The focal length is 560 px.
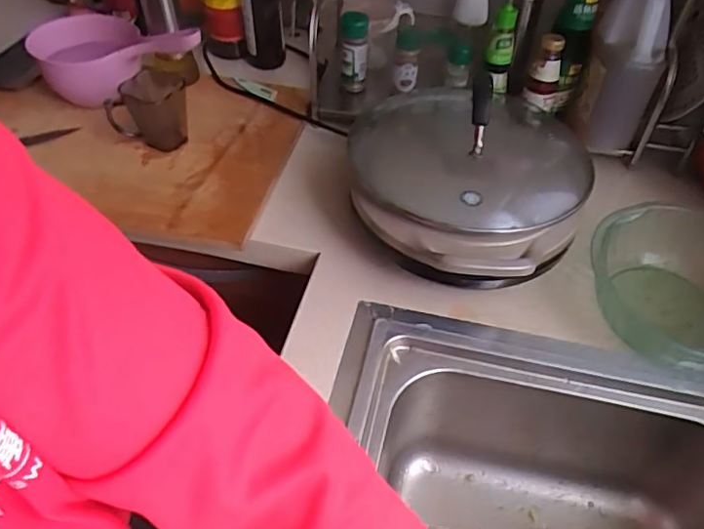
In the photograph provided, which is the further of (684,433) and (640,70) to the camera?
(640,70)

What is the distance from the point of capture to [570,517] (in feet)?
2.225

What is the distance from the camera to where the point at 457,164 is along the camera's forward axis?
66.7 cm

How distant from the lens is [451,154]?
682mm

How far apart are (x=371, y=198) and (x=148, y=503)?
1.510 ft

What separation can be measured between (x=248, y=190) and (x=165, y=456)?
57.5 cm

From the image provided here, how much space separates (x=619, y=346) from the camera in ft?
2.015

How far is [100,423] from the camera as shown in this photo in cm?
19.9

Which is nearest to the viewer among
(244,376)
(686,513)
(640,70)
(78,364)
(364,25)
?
(78,364)

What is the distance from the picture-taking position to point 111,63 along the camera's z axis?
901mm

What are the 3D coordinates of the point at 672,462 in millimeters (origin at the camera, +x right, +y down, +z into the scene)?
(360, 221, 608)

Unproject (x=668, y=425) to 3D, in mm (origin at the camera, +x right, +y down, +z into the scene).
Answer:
(340, 172, 580)

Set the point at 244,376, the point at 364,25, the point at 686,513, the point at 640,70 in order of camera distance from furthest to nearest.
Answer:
the point at 364,25 > the point at 640,70 > the point at 686,513 > the point at 244,376

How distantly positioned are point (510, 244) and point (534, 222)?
0.152 ft

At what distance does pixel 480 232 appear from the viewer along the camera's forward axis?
1.921 ft

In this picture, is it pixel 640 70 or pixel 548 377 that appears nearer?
pixel 548 377

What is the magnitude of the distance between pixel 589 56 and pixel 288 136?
450 mm

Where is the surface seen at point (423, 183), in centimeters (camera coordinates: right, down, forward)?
(8.7, -9.8, 66.4)

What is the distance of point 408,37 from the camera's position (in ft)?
2.770

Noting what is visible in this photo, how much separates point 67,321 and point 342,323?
51.9cm

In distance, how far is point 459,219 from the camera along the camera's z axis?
0.604 meters

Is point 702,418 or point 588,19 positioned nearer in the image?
point 702,418
